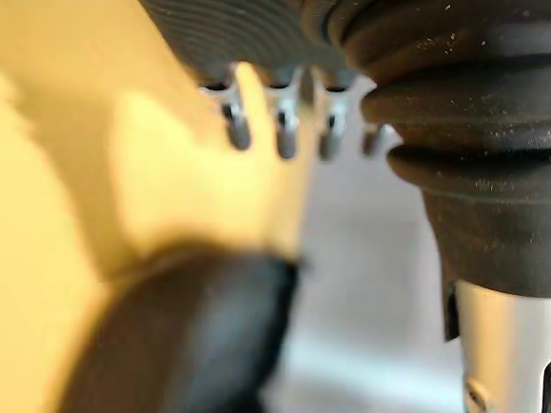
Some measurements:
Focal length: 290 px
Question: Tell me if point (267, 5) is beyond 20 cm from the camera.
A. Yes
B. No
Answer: B

